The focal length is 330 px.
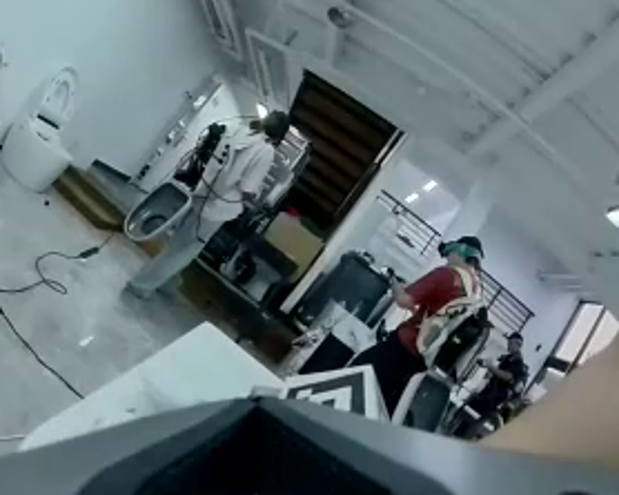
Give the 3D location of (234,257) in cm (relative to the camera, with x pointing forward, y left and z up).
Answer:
(312.9, 70.4, -9.8)

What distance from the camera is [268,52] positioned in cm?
381.3

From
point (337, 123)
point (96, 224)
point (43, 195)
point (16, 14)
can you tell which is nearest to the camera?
point (16, 14)

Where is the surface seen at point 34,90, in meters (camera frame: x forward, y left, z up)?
(2.051, 2.241, 1.329)

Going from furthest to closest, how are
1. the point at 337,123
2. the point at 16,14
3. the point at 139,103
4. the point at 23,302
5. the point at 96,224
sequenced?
the point at 337,123 → the point at 139,103 → the point at 96,224 → the point at 16,14 → the point at 23,302

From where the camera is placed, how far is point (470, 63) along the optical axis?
2403 mm

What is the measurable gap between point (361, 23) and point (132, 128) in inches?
113.60

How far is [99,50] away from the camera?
7.914 feet

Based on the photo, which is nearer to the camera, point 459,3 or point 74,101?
point 459,3

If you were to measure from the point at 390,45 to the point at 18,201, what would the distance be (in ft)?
10.80

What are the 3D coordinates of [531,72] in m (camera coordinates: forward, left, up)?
(2.091, -1.625, 1.214)

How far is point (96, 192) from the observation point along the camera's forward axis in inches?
116.53

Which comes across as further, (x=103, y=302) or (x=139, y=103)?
(x=139, y=103)

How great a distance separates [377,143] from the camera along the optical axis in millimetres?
4071

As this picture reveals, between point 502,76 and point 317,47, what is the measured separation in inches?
77.62

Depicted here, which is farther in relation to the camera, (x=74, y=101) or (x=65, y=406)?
(x=74, y=101)

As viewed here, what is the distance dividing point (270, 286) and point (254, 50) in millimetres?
2842

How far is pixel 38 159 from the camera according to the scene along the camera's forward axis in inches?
83.29

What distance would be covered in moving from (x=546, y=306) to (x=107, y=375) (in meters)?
9.22

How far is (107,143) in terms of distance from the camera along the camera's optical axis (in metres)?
3.39

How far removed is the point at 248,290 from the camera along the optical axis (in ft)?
10.71

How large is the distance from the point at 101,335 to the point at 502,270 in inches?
342.36

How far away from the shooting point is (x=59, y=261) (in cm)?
164.7
